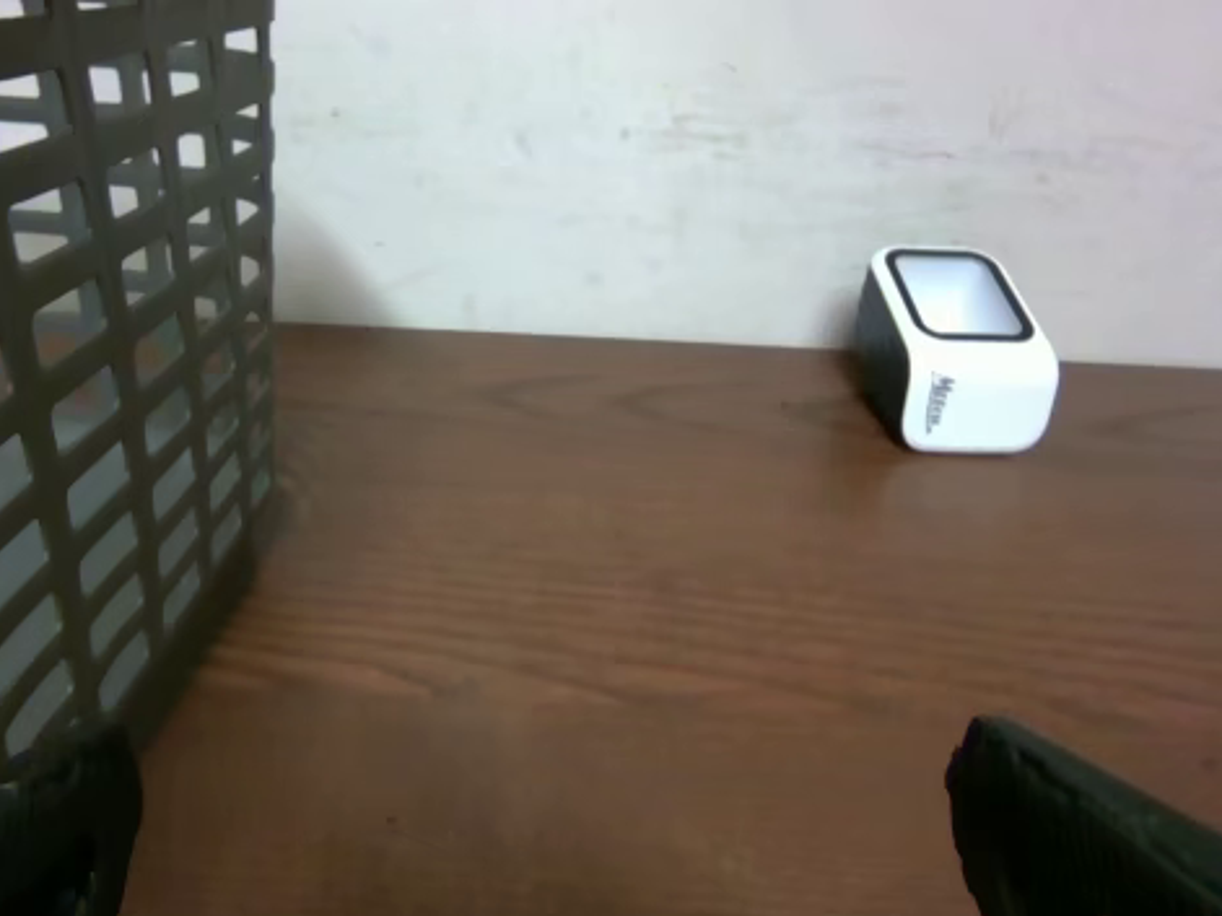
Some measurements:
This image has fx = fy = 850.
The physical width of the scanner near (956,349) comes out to 12.2 centimeters.
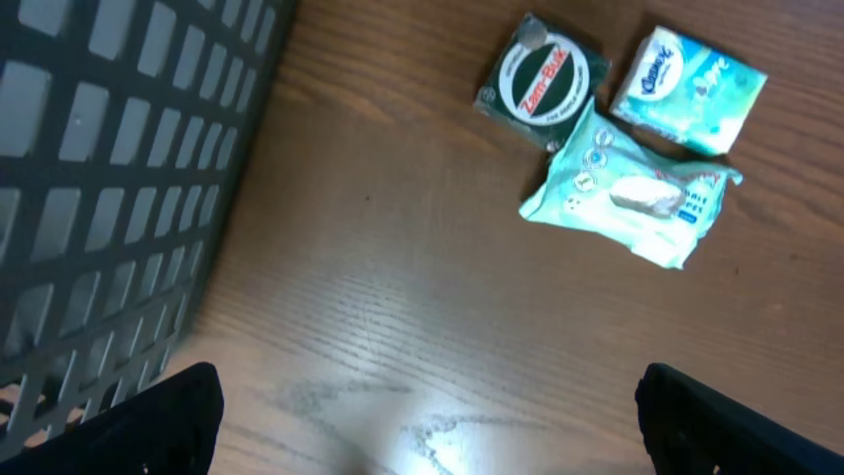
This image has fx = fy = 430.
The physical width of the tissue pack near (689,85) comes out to 7.5 centimeters.
